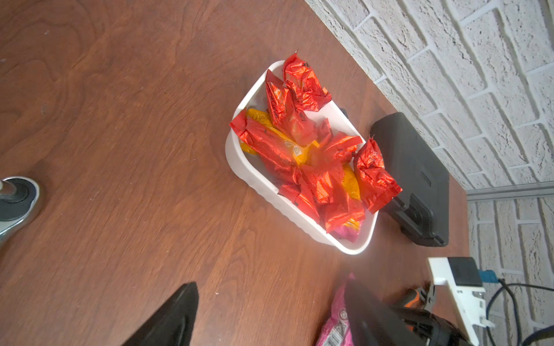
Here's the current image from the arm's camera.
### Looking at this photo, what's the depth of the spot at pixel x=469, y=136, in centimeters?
54.8

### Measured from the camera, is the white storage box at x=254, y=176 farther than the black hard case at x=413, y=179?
No.

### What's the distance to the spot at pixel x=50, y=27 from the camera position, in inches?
7.5

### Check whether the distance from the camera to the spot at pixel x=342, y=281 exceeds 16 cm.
Yes.

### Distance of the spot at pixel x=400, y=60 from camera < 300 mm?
No.

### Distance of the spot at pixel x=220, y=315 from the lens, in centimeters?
22.5

